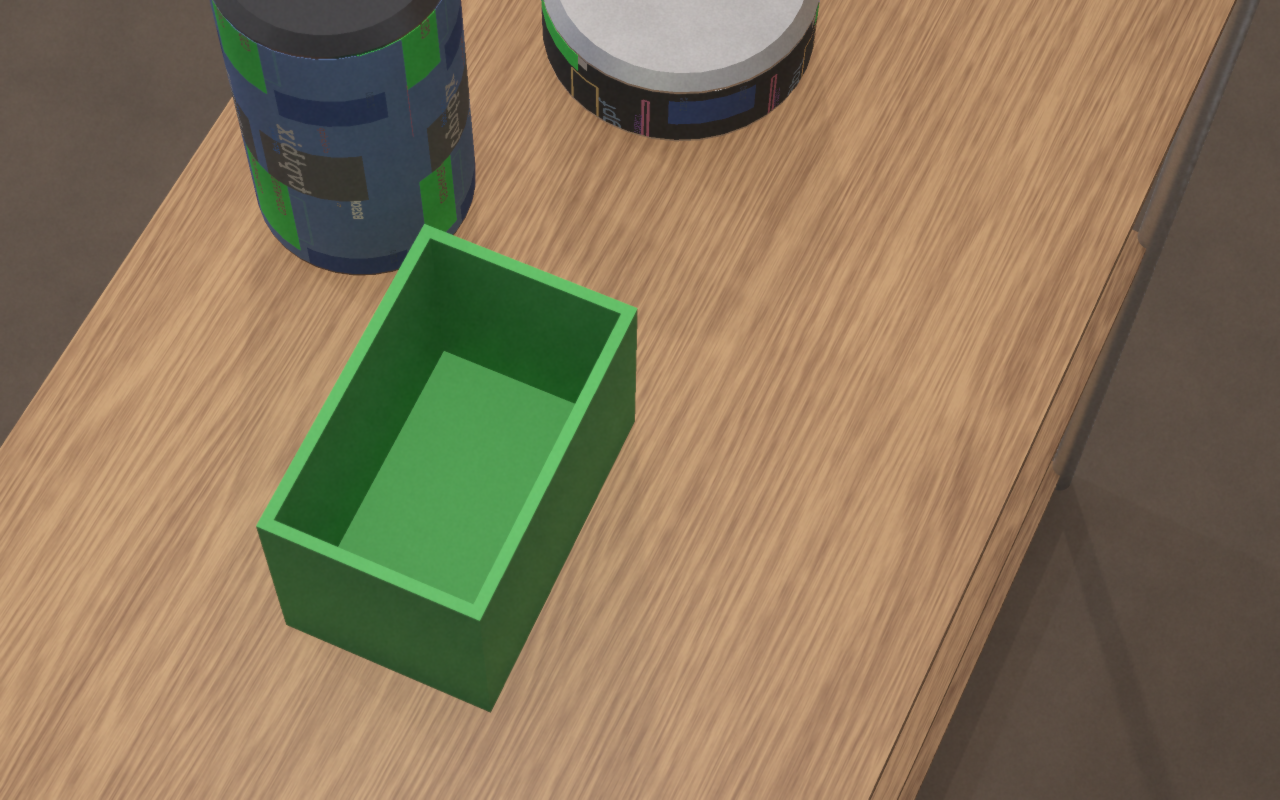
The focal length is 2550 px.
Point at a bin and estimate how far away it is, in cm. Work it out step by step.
Pixel: (453, 466)
Edge pixels: (355, 654), (545, 272)
Span in the image = √((545 - 355)² + (654 - 272)²) = 427 px
Real span ≈ 11.8 cm
Distance from the camera = focal length × real span / span in the image = 2550 × 11.8 / 427 = 70.5 cm
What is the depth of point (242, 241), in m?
0.762
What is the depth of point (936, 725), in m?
1.150
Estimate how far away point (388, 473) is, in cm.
72.5
